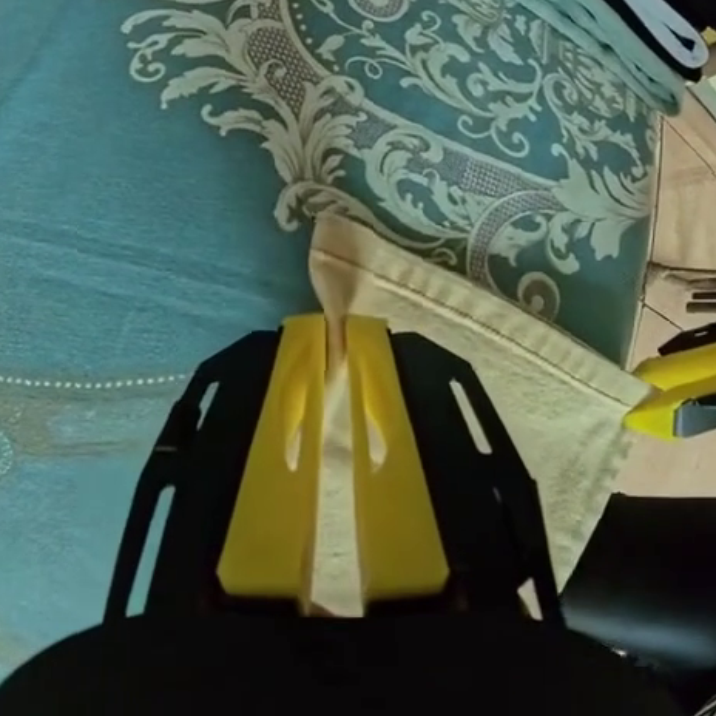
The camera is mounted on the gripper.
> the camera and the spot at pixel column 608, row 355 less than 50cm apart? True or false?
true
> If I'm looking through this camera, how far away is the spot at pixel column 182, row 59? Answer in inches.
7.5in from the camera.
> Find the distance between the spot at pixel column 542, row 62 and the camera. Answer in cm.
Maybe 26.1cm.
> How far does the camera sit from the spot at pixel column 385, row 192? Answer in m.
0.235m.
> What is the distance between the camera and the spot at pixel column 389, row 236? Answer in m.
Roughly 0.238m from the viewpoint.
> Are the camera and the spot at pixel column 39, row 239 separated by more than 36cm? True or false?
false
